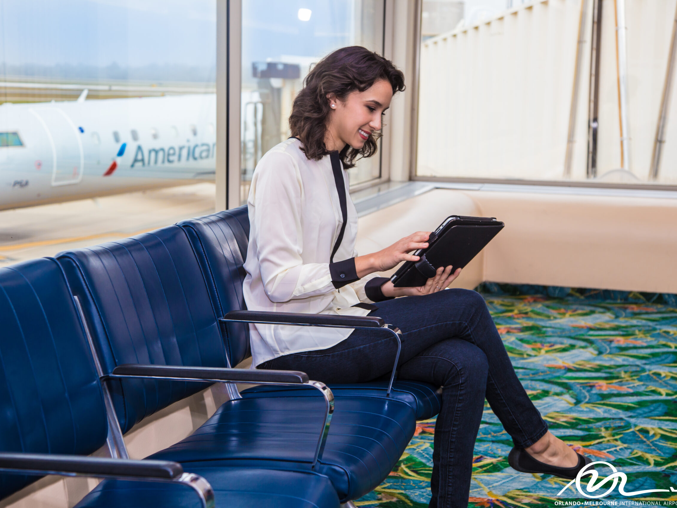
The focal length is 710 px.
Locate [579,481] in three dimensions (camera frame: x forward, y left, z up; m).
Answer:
(2.09, -0.71, -0.67)

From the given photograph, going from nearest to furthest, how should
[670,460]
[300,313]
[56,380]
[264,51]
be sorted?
1. [56,380]
2. [300,313]
3. [670,460]
4. [264,51]

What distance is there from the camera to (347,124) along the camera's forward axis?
72.9 inches

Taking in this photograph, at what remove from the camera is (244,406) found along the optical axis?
1.66m

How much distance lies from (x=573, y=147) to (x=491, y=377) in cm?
349

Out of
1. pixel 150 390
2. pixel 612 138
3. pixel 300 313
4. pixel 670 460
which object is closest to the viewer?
pixel 150 390

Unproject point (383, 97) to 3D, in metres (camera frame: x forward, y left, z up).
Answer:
(1.85, -0.12, 0.41)

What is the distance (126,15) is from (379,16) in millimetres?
2999

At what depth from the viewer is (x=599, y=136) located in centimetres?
489

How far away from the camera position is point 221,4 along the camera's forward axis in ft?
8.62

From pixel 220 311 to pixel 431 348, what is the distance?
0.54 m

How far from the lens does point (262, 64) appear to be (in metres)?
3.06

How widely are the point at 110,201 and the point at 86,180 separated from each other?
0.48ft

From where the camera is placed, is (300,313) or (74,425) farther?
(300,313)

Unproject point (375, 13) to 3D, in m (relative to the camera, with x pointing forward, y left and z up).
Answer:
(4.73, -0.25, 1.61)

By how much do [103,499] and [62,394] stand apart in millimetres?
195

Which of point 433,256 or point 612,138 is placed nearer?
point 433,256

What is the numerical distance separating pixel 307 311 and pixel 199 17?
1.31m

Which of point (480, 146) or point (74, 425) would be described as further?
point (480, 146)

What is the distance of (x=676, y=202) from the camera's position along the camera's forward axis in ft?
14.2

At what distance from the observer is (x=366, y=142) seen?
1.95 m

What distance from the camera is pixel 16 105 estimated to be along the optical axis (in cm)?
171

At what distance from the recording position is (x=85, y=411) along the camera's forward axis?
1.28m
